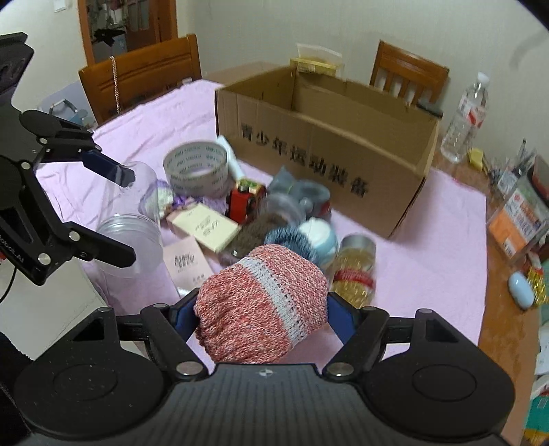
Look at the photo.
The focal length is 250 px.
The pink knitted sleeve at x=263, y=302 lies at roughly 12 centimetres from the camera.
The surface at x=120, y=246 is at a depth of 14 centimetres.
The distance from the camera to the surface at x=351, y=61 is 113 centimetres.
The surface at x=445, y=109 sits 96 centimetres from the camera.
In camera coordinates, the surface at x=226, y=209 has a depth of 30 centimetres.
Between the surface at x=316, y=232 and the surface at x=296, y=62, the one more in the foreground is the surface at x=316, y=232.
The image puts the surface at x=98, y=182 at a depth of 34 centimetres.
